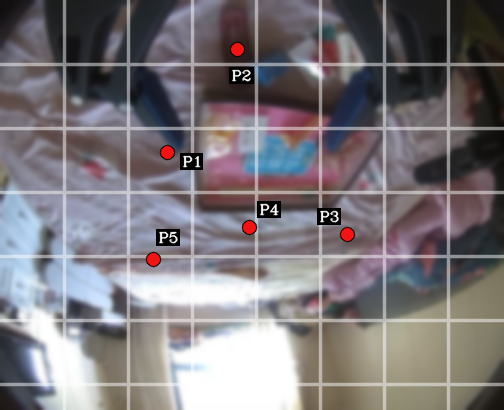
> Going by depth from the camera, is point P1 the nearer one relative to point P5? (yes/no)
yes
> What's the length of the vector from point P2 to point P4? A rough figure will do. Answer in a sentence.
distance from point P2 to point P4 is roughly 408 mm
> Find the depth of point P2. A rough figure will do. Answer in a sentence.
The distance from the camera to point P2 comes out to 175 mm.
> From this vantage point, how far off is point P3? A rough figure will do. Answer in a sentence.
The estimated depth of point P3 from the camera is 678 mm.
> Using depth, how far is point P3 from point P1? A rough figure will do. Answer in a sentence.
Point P3 and point P1 are 660 mm apart.
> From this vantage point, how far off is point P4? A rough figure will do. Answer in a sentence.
Point P4 lies at roughly 507 mm from the camera.
